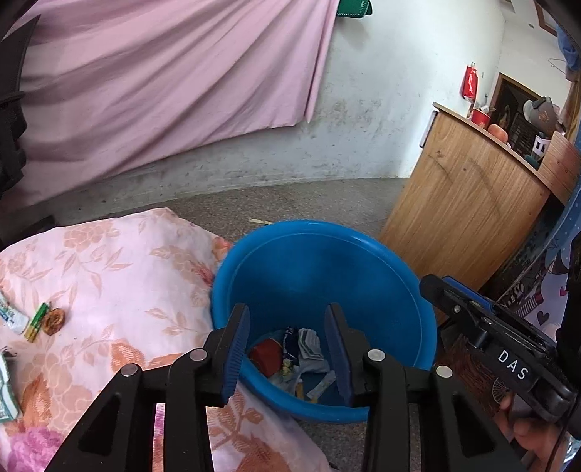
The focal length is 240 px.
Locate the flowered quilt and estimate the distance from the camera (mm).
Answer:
[129,268], 175 mm

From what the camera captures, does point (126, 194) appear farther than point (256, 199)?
No

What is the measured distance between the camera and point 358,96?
3.871 feet

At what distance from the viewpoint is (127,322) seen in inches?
5.36

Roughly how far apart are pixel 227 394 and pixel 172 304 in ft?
0.40

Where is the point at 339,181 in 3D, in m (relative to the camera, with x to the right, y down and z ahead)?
(0.333, -0.371, 1.559)

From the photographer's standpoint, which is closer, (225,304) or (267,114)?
(225,304)

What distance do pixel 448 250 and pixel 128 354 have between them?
2.440 feet

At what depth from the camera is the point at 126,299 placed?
0.15 m

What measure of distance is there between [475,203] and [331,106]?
937 mm

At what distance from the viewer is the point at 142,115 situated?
2.159ft

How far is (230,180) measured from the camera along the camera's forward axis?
1145mm

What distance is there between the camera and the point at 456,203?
0.54m

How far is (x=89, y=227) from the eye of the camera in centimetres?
19.8

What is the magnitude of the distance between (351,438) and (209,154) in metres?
1.17

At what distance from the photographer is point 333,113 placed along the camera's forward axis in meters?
1.18

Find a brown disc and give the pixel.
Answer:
(54, 321)

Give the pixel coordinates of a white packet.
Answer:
(8,311)

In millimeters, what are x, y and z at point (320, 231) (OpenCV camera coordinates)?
(43, -6, 339)

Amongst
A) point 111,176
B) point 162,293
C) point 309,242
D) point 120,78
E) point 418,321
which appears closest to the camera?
point 162,293
